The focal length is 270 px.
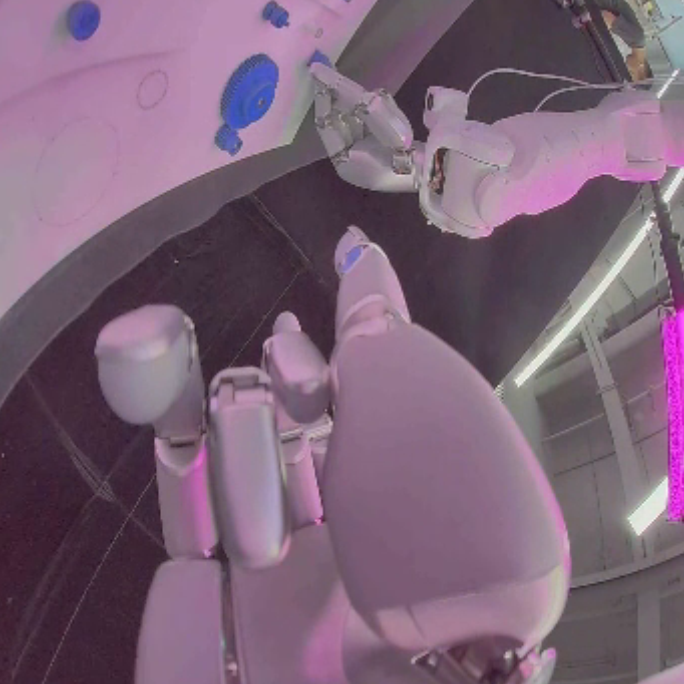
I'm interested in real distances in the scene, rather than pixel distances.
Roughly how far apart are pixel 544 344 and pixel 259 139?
2804mm

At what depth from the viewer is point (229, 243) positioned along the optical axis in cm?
86.7

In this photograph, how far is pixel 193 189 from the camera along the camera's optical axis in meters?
0.255

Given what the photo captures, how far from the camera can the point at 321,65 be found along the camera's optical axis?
9.56 inches

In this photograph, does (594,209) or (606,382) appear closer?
(594,209)

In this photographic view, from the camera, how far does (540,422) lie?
247.4 centimetres

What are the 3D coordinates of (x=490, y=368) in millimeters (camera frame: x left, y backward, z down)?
(-793, -1309, 108)

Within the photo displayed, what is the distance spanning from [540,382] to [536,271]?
2228 millimetres

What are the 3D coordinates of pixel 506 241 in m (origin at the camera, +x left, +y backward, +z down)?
(-0.707, -1.013, -0.360)

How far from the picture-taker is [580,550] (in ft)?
5.175

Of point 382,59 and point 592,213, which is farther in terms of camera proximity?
point 592,213

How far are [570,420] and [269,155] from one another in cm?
320.8

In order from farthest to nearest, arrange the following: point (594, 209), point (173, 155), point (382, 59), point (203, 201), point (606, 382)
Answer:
point (606, 382), point (594, 209), point (382, 59), point (203, 201), point (173, 155)

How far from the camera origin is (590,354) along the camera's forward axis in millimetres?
2025

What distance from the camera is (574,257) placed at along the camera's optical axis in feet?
3.172

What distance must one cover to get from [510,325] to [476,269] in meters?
0.319

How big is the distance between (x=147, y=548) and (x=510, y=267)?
1.499 metres

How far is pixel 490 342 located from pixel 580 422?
198.5cm

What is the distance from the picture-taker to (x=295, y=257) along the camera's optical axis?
1.086 m

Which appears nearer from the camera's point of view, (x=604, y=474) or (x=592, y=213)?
(x=592, y=213)

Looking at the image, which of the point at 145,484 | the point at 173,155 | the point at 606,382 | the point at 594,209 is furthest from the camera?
the point at 606,382

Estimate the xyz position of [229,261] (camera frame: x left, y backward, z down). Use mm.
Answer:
(379, -862, -216)

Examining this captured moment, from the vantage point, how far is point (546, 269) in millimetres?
1022
